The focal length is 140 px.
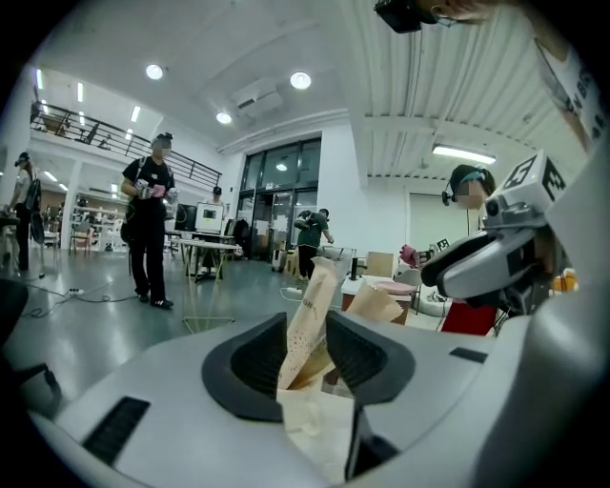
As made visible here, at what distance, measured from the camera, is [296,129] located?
165.56 inches

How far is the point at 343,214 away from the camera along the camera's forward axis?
3660 millimetres

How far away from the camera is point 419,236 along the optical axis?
9.702ft

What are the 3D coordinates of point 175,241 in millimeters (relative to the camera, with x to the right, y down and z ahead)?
(-770, -3, 683)

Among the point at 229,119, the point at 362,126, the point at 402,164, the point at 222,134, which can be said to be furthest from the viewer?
the point at 222,134

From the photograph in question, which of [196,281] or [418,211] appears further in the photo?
[418,211]

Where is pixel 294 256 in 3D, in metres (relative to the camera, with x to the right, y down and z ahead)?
(-0.256, 0.359, 3.459)

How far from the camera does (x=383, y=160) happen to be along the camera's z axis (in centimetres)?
257.9

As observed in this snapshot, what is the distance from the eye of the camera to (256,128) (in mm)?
4534

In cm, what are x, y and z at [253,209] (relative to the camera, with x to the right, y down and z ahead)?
(-190.4, -119.8, 497.1)

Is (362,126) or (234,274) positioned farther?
(234,274)

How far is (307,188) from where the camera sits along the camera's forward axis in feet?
14.364

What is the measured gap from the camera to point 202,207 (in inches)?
76.25

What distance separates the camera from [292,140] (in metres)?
4.494

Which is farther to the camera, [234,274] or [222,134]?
[222,134]

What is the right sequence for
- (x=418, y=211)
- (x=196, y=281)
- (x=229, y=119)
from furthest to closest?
(x=229, y=119) > (x=418, y=211) > (x=196, y=281)

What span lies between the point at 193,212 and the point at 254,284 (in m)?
1.659

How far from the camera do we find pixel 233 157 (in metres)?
5.305

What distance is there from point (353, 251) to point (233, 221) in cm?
398.8

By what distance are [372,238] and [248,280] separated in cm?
295.5

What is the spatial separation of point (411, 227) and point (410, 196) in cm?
78.5

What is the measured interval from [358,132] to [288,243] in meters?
3.489

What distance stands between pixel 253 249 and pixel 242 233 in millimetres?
653
